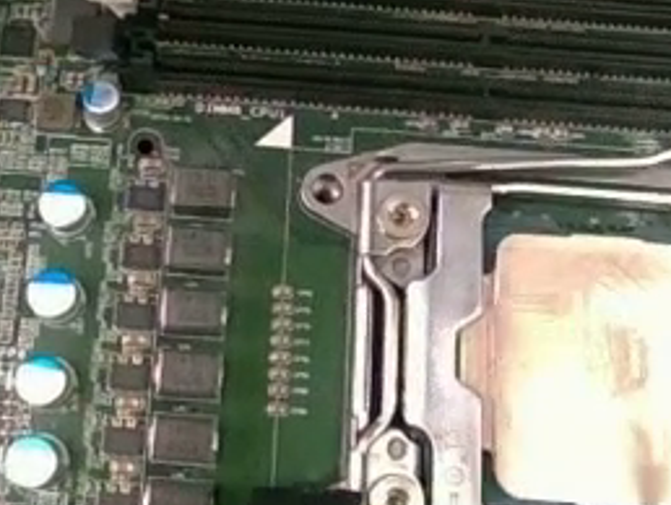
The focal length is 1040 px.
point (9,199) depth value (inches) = 6.9
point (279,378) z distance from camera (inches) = 6.9
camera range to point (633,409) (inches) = 6.8
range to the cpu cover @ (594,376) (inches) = 6.9
